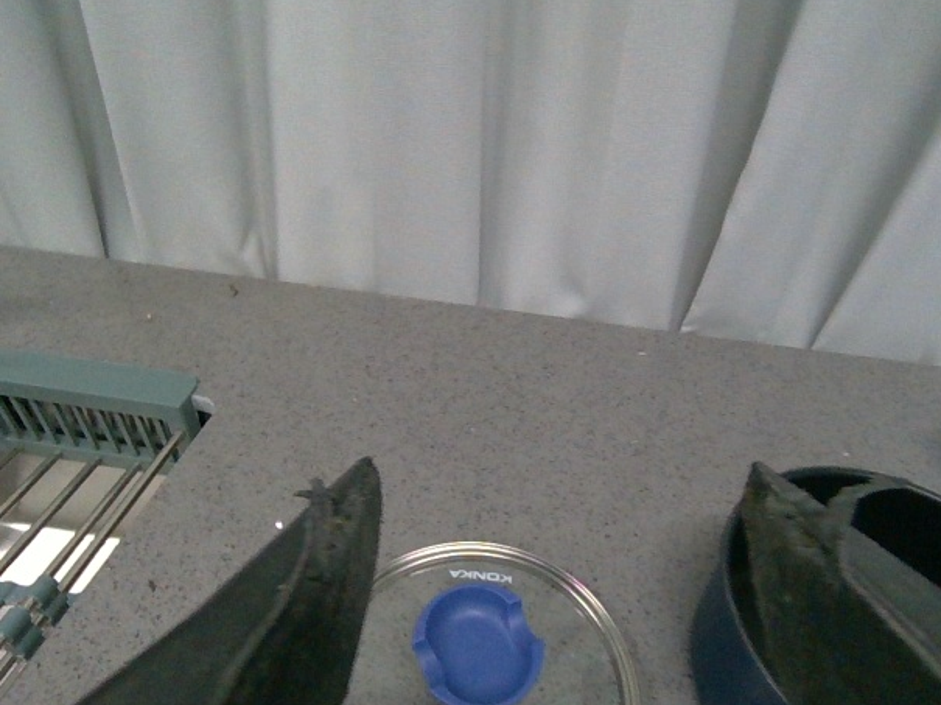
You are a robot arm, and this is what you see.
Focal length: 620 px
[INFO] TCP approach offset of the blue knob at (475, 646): 4.2 in
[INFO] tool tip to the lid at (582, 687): 10.4 in
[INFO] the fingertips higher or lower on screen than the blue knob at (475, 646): Higher
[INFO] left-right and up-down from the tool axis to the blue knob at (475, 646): Left: 0.8 in and down: 7.4 in
